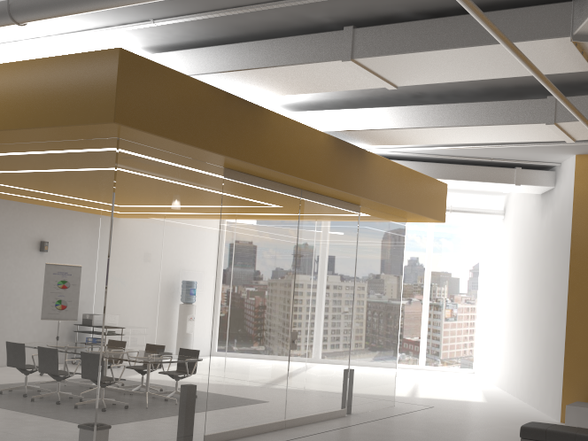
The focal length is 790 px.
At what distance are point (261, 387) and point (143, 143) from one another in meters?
3.67

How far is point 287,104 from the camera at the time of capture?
11.2m

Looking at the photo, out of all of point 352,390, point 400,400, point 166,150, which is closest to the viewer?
point 166,150

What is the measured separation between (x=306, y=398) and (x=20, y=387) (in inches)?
163

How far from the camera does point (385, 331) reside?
13113mm

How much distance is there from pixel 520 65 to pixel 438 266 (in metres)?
14.1

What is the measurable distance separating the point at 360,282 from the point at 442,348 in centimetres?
929

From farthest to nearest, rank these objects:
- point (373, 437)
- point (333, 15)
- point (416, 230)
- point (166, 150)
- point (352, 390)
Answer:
point (416, 230), point (352, 390), point (373, 437), point (166, 150), point (333, 15)

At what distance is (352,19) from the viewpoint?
25.0 feet

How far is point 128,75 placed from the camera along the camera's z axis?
7.45 meters

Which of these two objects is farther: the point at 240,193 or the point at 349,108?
the point at 349,108

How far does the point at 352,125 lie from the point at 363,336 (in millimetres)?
3710

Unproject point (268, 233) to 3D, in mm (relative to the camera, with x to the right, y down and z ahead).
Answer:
(-324, 170, 10235)

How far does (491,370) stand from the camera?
18.5m

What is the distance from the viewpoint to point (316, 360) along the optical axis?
1127 centimetres

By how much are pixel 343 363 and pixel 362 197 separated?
2.61m

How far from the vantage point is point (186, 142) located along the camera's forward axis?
8.12 m

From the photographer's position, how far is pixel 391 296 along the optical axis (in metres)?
13.3

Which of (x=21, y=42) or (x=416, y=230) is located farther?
(x=416, y=230)

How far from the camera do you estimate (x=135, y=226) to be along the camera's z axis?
821cm

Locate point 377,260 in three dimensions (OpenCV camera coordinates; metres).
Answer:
(1.37, 0.66, 12.82)

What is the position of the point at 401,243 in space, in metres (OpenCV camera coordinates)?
(1.87, 0.41, 13.58)
